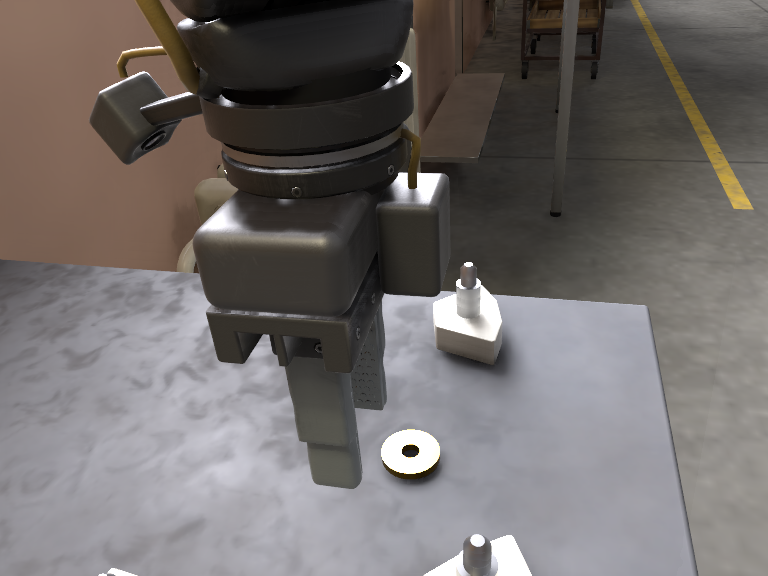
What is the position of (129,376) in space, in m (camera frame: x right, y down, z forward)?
(-0.191, 0.066, 0.480)

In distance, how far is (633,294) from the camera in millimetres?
2038

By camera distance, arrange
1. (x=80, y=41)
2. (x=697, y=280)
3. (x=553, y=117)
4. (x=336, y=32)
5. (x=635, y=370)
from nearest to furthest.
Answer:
(x=336, y=32)
(x=635, y=370)
(x=80, y=41)
(x=697, y=280)
(x=553, y=117)

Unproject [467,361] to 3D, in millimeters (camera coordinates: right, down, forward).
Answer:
(61, 54, 469)

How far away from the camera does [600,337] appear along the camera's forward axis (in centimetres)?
48.3

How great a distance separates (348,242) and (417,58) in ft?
9.728

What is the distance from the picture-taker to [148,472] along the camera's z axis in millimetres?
398

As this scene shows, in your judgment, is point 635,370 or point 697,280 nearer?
point 635,370

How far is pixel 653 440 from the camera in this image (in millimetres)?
393

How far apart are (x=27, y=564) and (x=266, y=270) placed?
27.4 cm

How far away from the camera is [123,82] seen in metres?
0.243

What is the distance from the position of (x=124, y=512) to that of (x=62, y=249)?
57.6cm

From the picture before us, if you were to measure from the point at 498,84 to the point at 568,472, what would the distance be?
10.755 feet

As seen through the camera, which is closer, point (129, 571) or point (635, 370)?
point (129, 571)

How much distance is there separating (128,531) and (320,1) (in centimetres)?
30.7

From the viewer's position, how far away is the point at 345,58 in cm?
18.9

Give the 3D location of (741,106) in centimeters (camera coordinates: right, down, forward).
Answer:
(196.3, -99.6, 351.9)

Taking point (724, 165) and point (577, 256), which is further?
point (724, 165)

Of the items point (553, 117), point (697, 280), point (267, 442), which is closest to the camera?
point (267, 442)

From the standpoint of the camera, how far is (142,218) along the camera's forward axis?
101.0cm

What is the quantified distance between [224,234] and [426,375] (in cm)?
29.4

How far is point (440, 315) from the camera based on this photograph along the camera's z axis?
483 millimetres

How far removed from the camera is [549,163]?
3008mm
